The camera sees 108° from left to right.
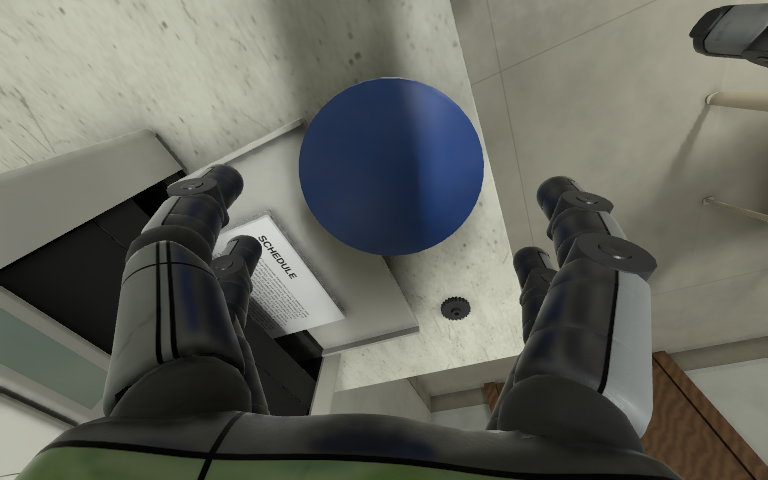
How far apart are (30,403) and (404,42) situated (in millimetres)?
300

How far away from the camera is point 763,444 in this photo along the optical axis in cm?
119.2

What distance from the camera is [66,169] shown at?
179 millimetres

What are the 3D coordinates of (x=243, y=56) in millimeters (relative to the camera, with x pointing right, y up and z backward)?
(-107, 140, -215)

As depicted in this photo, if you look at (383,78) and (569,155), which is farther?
(569,155)

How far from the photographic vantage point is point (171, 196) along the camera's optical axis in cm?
9.6

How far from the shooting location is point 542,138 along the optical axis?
37.77 inches

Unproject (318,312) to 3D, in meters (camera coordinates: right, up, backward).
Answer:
(-0.073, -0.081, -0.314)

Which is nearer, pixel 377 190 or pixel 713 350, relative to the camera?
pixel 377 190

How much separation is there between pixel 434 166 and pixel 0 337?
234 mm

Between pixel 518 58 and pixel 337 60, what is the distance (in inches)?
33.86

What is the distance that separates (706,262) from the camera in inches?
47.76

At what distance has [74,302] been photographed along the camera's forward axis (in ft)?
0.55

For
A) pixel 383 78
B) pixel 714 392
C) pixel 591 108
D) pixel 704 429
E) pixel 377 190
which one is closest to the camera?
pixel 383 78

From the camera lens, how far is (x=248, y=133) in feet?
0.81

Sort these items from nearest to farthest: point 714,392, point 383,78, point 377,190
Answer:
1. point 383,78
2. point 377,190
3. point 714,392

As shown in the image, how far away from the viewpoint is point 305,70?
21.8 centimetres

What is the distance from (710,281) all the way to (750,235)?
0.810 feet

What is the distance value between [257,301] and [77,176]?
17.6 centimetres

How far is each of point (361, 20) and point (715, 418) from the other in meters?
2.09

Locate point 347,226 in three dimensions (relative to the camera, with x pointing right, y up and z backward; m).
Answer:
(-0.026, 0.009, -0.197)

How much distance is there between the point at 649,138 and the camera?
945mm

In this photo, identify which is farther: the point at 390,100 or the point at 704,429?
the point at 704,429
